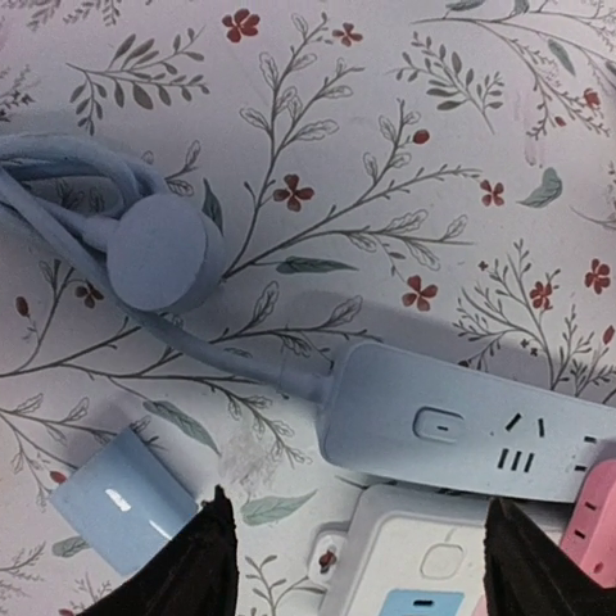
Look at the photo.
1. left or right: which way must the blue strip shift to be centred horizontally in the frame?
A: right B: left
B: left
2. If the gripper travels 1 in the way it's pointing, do its fingertips stop short of the point level with the blue strip?
A: No B: Yes
B: Yes
